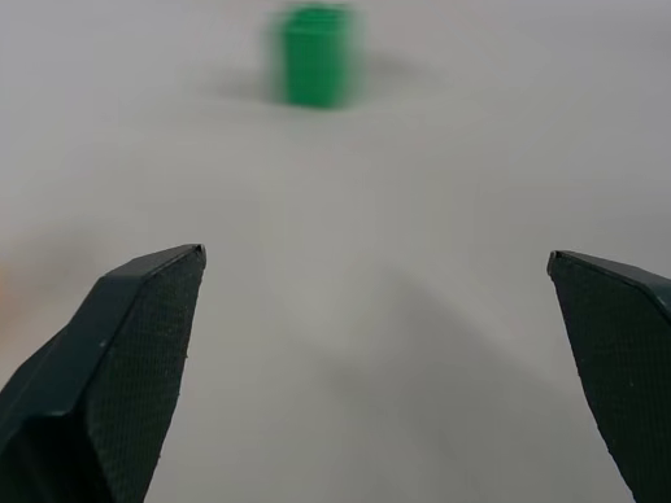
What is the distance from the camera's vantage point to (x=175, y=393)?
0.085m

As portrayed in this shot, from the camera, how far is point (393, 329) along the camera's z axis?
0.461 feet

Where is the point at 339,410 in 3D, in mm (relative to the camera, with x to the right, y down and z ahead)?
(1, 37, 121)

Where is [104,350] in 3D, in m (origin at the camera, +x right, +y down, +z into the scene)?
(-0.028, 0.012, 0.064)

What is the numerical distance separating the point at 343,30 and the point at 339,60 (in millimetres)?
13

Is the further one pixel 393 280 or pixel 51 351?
pixel 393 280

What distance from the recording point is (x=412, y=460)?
0.107 m

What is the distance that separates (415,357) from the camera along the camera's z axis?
133 mm

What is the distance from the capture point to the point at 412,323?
0.142 m

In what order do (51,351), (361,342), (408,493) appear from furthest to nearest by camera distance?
(361,342)
(408,493)
(51,351)

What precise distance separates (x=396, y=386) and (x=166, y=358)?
0.210 feet

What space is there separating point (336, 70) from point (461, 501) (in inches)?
7.60

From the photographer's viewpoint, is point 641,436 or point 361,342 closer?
point 641,436

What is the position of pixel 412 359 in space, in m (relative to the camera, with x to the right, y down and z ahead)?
(0.020, 0.028, 0.132)

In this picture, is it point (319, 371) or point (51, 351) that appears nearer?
point (51, 351)

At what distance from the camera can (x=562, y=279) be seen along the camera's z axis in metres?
0.098

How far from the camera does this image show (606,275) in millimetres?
83

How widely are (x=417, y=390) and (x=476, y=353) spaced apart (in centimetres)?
1.9

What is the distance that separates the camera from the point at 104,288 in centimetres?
7.5

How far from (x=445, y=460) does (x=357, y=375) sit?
3.2cm

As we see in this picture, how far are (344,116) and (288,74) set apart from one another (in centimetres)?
3.6

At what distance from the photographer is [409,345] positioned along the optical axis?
136 mm

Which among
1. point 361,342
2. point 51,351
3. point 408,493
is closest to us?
point 51,351
